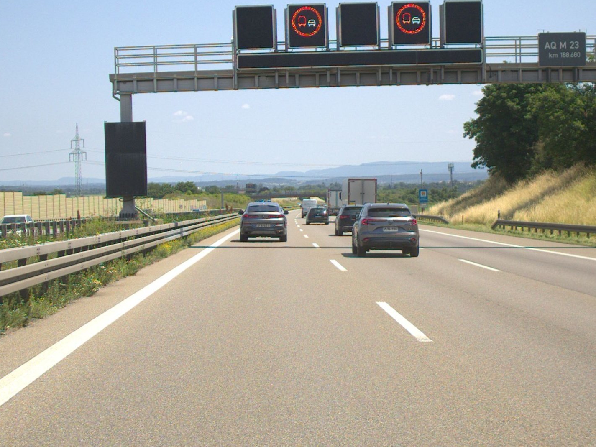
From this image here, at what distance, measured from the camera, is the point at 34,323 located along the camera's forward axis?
57.5 ft

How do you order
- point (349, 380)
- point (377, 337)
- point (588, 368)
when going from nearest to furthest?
point (349, 380), point (588, 368), point (377, 337)

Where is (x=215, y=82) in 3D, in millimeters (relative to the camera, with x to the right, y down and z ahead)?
(-3054, -5197, 53055)

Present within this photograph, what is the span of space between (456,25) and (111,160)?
13416mm

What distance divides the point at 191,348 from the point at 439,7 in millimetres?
38691

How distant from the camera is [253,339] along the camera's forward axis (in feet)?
51.9

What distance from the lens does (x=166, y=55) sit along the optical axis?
52899mm

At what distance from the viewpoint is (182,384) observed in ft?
38.9

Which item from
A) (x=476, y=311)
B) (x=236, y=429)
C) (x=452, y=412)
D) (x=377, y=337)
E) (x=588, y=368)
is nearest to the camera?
(x=236, y=429)

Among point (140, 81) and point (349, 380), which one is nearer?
point (349, 380)

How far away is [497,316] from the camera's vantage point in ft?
63.2

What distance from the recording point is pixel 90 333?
1635 cm

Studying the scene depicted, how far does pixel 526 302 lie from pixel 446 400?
11362 millimetres

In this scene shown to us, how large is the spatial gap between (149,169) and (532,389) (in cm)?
4168

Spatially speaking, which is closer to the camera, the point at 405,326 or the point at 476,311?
the point at 405,326

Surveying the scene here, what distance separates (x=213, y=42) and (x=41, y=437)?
148ft

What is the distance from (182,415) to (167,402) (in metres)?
0.67

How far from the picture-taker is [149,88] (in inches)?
2085

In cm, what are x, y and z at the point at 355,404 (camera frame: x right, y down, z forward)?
(43, 135, 1074)

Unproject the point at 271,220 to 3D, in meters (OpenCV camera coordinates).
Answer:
(-1.09, -0.14, 57.97)

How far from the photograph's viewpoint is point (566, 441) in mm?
9118

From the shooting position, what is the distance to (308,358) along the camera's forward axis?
45.3 ft
